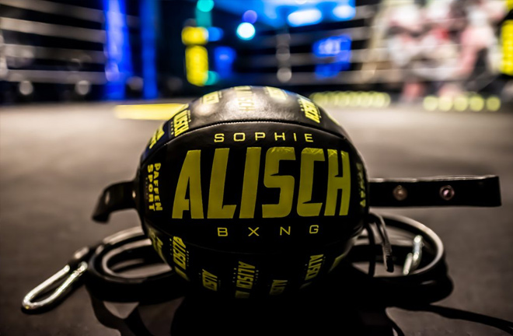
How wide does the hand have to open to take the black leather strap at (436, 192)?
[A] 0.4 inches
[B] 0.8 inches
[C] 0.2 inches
B

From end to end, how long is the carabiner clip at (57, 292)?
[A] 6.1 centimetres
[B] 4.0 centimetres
A

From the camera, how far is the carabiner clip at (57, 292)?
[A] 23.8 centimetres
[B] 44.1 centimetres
B

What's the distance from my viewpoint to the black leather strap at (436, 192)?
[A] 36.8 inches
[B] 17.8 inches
B

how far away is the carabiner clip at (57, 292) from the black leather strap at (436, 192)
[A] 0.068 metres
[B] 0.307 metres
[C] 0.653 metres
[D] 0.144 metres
B

